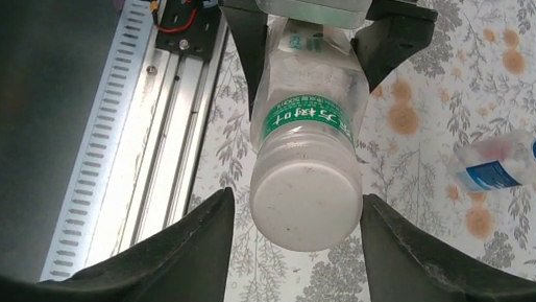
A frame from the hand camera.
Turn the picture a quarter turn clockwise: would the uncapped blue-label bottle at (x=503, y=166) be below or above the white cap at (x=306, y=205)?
below
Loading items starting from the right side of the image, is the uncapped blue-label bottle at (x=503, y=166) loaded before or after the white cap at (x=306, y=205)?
before
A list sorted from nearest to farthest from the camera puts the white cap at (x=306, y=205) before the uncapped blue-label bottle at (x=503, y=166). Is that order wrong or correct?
correct
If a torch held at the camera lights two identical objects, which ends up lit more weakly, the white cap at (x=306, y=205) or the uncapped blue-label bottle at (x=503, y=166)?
the uncapped blue-label bottle
